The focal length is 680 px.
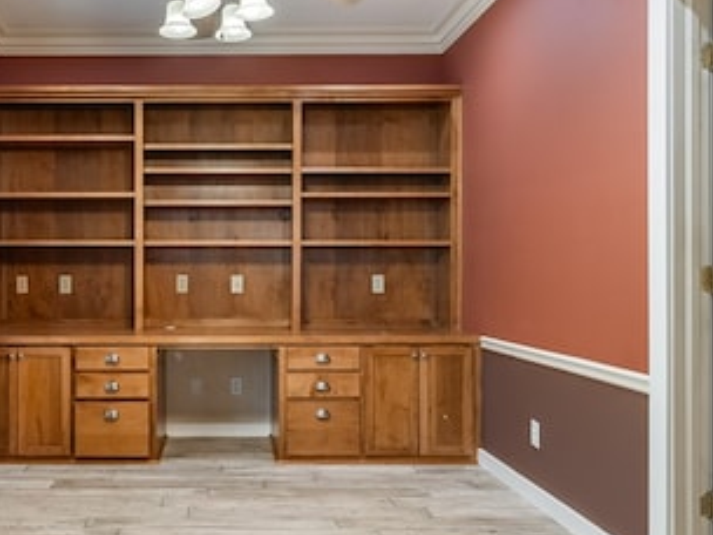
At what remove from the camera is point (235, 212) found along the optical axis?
184 inches

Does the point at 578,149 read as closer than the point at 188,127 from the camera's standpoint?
Yes

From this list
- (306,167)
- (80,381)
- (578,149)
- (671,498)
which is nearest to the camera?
(671,498)

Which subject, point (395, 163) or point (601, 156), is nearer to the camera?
point (601, 156)

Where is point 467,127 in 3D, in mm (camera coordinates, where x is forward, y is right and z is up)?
(4547, 655, 879)

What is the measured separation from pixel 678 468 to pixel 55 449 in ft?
10.2

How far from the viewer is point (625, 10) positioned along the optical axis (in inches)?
113

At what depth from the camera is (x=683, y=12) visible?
8.51 feet

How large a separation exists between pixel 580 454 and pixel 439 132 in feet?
8.09

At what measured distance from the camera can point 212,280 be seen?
4665mm

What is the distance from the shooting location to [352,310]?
4.84 metres

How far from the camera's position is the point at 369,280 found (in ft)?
15.9

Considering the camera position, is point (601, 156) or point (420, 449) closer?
point (601, 156)

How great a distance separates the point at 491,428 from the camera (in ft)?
13.5

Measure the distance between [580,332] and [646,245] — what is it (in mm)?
580

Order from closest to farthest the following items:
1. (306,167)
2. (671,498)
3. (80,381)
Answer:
(671,498) < (80,381) < (306,167)

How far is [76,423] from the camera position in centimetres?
379

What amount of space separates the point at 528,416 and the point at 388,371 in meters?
0.86

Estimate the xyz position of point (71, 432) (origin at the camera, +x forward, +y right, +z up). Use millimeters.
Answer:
(3782, -1698, -990)

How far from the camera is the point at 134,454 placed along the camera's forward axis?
386 centimetres

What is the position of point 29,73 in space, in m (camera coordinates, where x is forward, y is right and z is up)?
(4.34, -2.25, 1.34)

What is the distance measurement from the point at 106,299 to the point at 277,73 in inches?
77.0

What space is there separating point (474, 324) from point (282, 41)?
88.1 inches
